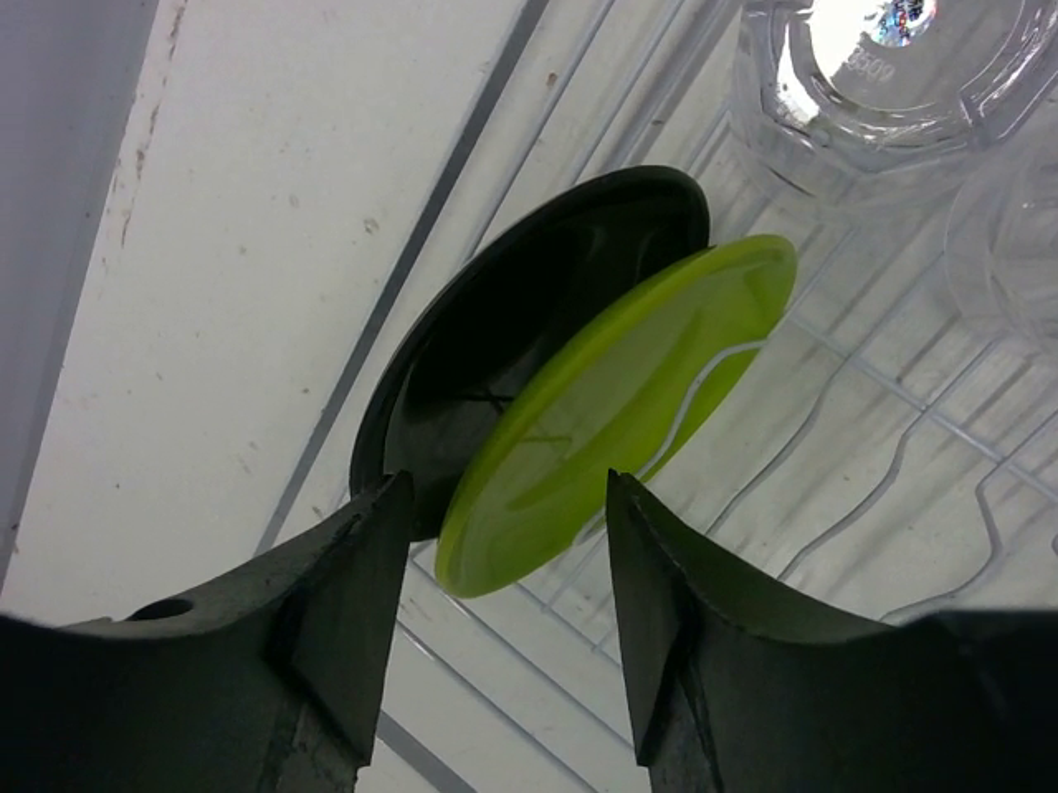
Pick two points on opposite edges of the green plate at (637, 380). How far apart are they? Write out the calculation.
Physical size ≈ 13.3 cm
Edge pixels: (438, 579), (780, 238)
Size in pixels = sqrt((780 - 438)^2 + (579 - 238)^2) = 483 px
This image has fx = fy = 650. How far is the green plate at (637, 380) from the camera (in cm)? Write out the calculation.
Distance = focal length * physical size / size in pixels = 650 * 13.3 / 483 = 17.9 cm
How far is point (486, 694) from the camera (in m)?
0.356
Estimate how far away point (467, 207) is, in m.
0.292
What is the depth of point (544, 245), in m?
0.161
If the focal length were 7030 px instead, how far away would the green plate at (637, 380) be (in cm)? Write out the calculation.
Distance = focal length * physical size / size in pixels = 7030 * 13.3 / 483 = 193.6 cm
